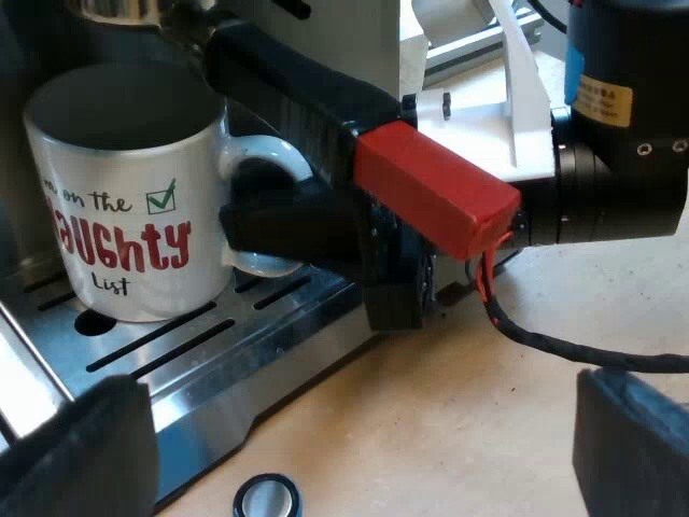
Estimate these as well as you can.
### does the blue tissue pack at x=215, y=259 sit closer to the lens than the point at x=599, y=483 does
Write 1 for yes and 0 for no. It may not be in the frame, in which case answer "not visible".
not visible

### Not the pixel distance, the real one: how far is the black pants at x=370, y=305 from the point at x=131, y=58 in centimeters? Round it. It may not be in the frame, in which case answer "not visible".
not visible

